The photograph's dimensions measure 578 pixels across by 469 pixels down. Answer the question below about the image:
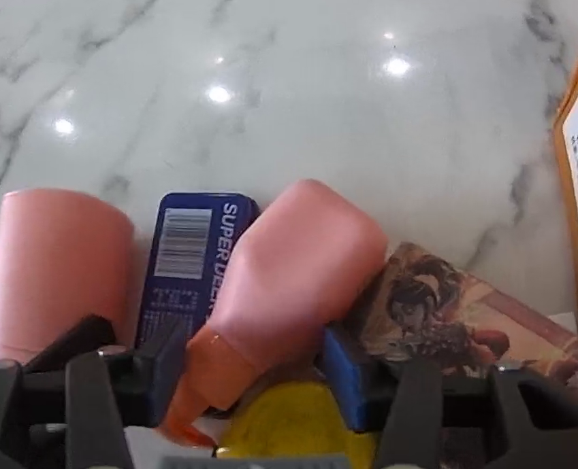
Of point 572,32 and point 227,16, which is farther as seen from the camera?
point 227,16

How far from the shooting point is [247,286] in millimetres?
163

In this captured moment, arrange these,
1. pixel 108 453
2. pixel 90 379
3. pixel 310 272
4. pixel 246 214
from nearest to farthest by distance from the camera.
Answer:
pixel 108 453 < pixel 90 379 < pixel 310 272 < pixel 246 214

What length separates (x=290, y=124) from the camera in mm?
229

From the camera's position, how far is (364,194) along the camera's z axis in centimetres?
21.2

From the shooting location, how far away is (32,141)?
0.257 m

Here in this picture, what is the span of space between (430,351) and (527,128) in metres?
0.117

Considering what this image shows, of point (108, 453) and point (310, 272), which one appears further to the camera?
point (310, 272)

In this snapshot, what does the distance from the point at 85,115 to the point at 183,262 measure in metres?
0.114

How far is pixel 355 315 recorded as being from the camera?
6.64 inches

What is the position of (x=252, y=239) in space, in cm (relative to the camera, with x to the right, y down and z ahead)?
(-1.2, 0.2, 16.7)

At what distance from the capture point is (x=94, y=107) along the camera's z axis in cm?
25.5

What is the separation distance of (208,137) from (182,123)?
0.017 meters

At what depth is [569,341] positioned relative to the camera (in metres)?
0.143

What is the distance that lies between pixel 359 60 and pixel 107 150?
0.134m

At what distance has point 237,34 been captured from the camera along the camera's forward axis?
0.832 feet

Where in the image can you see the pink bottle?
[291, 271]

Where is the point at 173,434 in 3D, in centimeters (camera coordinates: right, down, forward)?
(-3.9, 6.9, 16.2)
